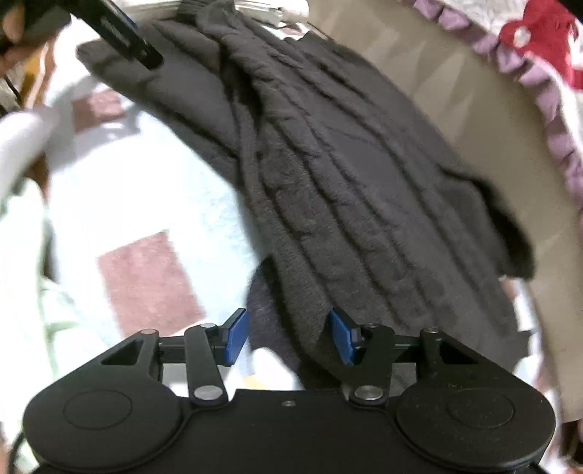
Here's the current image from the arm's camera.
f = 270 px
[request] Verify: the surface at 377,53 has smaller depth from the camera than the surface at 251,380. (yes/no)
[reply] No
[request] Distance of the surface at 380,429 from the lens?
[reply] Seen from the camera, the surface at 380,429 lies at a depth of 0.046 m.
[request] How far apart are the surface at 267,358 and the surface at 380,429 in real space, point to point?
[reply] The distance of the surface at 267,358 from the surface at 380,429 is about 0.143 m.
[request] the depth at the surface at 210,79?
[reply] Relative to the camera, the surface at 210,79 sits at a depth of 0.234 m.
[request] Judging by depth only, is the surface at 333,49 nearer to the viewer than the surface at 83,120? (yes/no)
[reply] No
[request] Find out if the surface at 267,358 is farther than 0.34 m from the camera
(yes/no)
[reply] No
